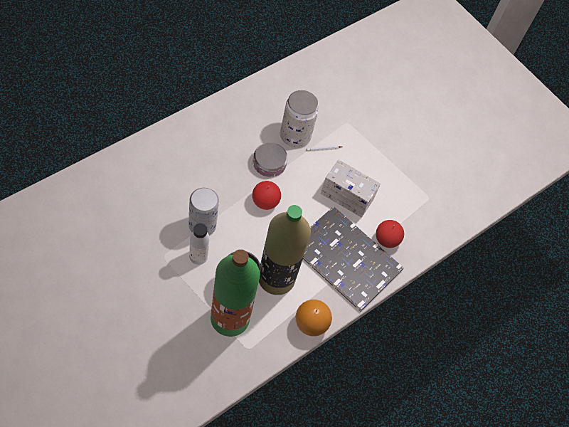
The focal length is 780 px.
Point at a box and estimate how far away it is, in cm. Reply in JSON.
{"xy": [350, 188], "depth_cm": 186.9}
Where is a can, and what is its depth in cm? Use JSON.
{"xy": [269, 159], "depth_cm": 193.0}
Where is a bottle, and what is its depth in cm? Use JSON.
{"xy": [199, 244], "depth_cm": 172.1}
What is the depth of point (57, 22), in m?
3.108
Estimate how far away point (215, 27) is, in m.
3.197
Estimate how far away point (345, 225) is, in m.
1.891
